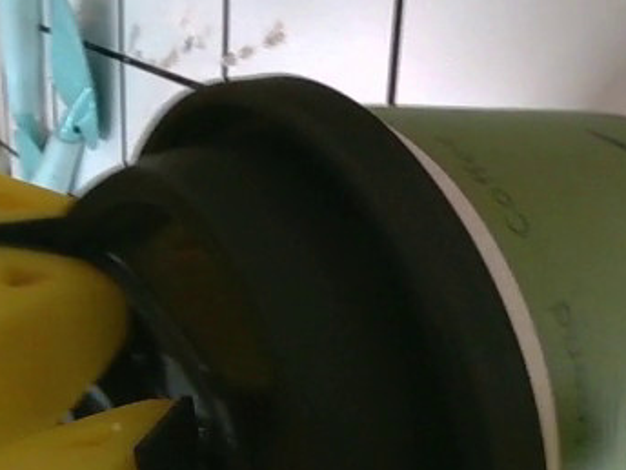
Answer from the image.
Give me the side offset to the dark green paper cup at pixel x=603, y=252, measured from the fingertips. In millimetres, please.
right by 26 mm
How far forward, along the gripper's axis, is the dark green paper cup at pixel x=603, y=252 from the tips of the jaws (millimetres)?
~16 mm
